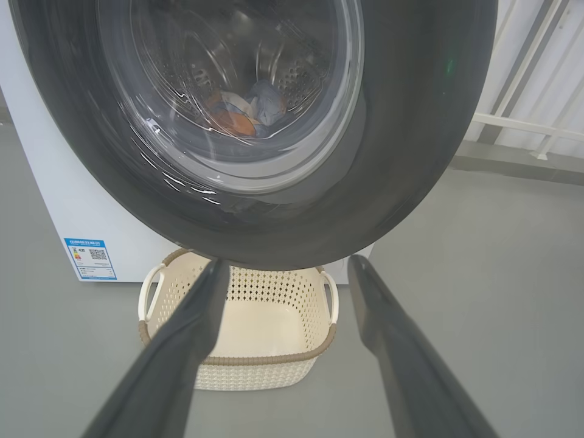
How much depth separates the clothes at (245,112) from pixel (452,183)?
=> About 62.1 cm.
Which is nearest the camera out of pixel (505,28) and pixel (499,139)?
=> Pixel (505,28).
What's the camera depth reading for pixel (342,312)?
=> About 62.2 cm.
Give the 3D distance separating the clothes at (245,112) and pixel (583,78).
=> About 159.4 cm.
